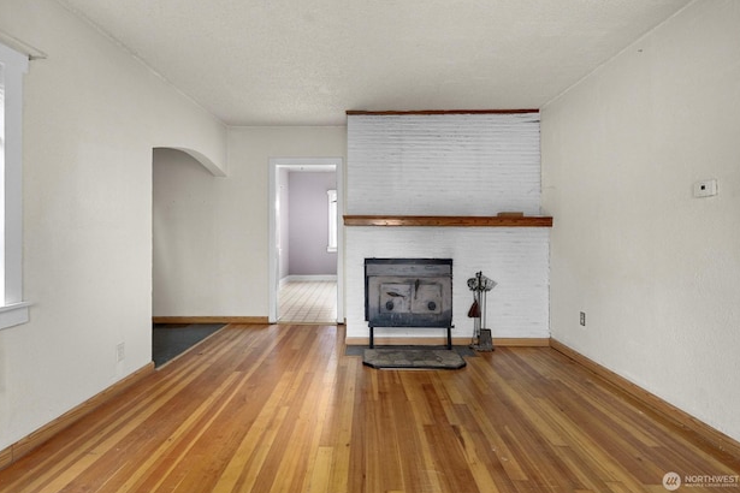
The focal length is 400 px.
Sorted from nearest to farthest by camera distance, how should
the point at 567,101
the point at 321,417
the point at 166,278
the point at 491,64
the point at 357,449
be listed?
1. the point at 357,449
2. the point at 321,417
3. the point at 491,64
4. the point at 567,101
5. the point at 166,278

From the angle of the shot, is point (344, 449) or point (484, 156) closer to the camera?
point (344, 449)

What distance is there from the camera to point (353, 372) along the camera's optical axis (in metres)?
3.38

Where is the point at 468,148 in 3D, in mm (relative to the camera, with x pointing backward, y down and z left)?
(-4378, -1068, -1073)

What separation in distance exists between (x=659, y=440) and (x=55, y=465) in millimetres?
3167

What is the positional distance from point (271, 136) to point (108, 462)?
3950mm

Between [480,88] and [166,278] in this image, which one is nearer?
[480,88]

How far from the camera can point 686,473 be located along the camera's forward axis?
1.93 metres

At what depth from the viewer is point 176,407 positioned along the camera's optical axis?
2670mm

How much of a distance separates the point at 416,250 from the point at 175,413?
265 centimetres

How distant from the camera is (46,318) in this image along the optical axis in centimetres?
224

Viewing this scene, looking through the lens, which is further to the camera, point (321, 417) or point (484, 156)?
point (484, 156)

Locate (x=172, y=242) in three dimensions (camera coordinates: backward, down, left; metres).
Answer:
(-5.13, -0.05, 2.53)

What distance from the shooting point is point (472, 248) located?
168 inches

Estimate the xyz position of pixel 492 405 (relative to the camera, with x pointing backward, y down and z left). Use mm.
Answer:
(-2696, 1067, -821)

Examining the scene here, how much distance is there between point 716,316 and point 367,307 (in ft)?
8.80

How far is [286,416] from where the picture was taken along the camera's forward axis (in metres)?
2.51

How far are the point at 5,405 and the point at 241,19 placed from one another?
247 centimetres

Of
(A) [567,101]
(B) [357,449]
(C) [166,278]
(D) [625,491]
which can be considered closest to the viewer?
(D) [625,491]

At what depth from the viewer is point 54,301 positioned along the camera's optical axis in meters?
2.31

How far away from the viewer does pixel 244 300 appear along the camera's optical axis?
5.10 m

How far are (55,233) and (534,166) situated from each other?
4.24m

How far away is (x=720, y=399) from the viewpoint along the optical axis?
219 centimetres
